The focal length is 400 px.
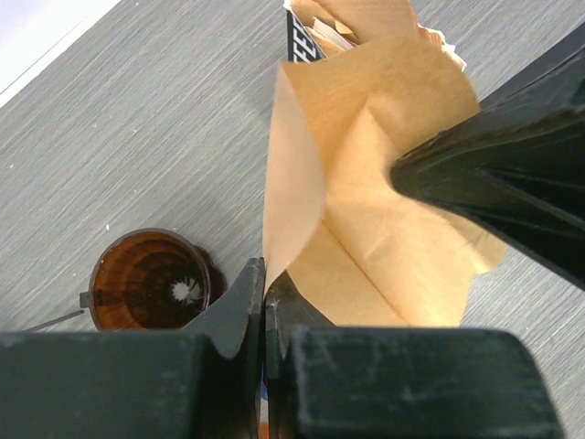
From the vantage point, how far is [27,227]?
425mm

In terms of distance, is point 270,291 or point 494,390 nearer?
point 494,390

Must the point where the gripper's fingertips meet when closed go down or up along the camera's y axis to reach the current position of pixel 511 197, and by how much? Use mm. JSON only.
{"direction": "up", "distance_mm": 25}

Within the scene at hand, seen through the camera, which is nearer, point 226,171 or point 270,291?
point 270,291

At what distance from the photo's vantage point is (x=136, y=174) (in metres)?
0.43

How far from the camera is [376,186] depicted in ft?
0.47

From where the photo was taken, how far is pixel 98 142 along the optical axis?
438 millimetres

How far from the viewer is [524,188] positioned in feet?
0.35

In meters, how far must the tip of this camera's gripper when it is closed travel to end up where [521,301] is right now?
0.33

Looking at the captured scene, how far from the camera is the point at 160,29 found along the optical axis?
18.02 inches

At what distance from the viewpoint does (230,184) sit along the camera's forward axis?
1.370 ft

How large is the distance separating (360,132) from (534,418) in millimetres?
109

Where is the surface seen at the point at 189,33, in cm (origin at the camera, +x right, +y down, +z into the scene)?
(-12.0, -21.7, 45.4)

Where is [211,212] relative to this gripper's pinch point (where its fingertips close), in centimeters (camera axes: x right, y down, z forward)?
(-7.5, -2.6, 26.5)

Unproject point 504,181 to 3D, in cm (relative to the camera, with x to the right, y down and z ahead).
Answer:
(5.7, -1.0, 11.1)

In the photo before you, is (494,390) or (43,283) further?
(43,283)

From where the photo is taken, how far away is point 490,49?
42.5cm

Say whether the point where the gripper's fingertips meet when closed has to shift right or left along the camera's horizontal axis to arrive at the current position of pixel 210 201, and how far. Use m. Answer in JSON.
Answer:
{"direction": "left", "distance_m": 0.076}

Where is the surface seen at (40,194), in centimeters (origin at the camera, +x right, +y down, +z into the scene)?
(-28.7, -2.9, 43.1)

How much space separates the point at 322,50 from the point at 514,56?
24.1 centimetres

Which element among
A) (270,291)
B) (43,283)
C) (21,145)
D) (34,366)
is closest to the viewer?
(34,366)

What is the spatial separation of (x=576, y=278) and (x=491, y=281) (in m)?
0.30

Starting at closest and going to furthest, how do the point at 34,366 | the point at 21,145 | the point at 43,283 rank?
the point at 34,366, the point at 43,283, the point at 21,145

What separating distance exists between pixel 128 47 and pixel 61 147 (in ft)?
0.47

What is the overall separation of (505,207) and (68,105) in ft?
1.58

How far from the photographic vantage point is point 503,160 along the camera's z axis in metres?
0.11

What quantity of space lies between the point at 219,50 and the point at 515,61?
1.039 ft
